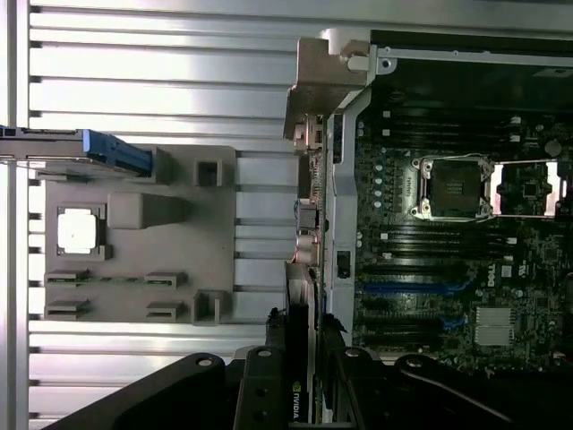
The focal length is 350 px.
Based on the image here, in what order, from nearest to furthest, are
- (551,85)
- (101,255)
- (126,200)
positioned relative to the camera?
(126,200), (551,85), (101,255)

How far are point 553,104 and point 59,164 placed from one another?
1.606ft

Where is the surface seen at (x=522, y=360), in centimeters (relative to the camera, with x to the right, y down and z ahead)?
(28.3, 16.9, 41.7)

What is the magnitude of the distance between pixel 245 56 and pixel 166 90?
0.101 meters

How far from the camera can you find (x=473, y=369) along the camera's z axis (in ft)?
1.361

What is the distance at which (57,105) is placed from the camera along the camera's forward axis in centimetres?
41.0

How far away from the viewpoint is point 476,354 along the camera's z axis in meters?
0.413

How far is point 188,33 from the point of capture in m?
0.411

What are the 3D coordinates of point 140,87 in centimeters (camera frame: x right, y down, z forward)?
(-17.1, -15.5, 41.2)

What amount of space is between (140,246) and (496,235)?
0.417 m

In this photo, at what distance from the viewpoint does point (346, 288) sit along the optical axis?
0.255 m

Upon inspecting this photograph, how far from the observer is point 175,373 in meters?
0.092

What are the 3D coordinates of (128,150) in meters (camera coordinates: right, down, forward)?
(-0.142, -0.062, 0.316)

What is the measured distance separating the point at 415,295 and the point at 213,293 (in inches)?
9.26

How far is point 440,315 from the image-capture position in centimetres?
41.0

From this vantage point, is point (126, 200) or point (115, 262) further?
point (115, 262)

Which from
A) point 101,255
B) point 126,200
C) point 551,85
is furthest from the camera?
point 101,255

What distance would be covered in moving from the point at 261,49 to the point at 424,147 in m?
0.221

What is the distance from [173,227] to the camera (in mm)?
412

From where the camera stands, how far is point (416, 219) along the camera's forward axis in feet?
1.330

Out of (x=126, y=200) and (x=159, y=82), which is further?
(x=159, y=82)

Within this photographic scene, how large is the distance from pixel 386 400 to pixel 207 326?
0.333 metres

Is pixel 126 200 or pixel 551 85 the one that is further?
pixel 551 85
